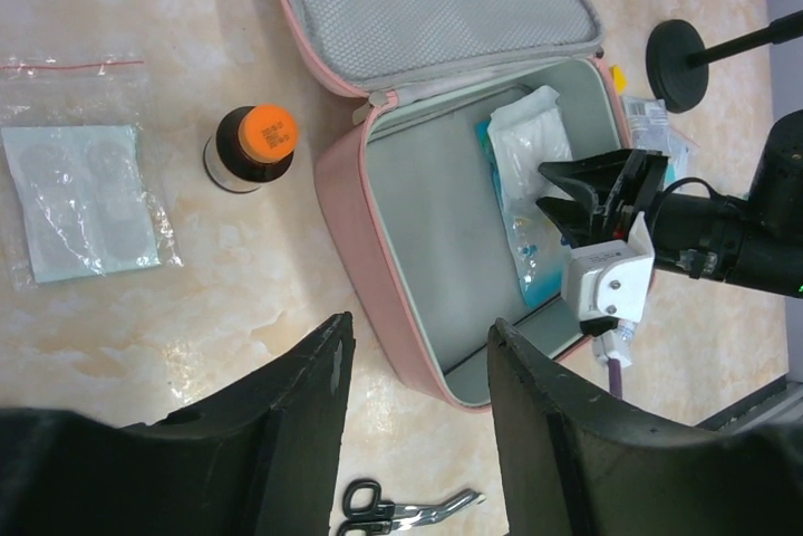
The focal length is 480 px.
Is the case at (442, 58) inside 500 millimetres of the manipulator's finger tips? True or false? true
